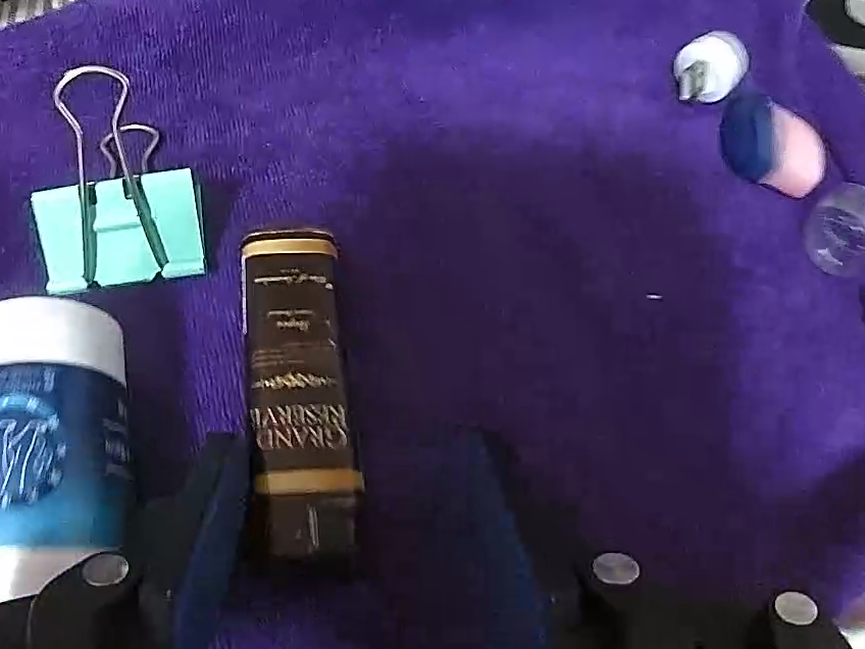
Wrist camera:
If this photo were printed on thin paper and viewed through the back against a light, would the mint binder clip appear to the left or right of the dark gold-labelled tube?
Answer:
right
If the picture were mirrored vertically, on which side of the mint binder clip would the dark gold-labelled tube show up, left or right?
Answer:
right
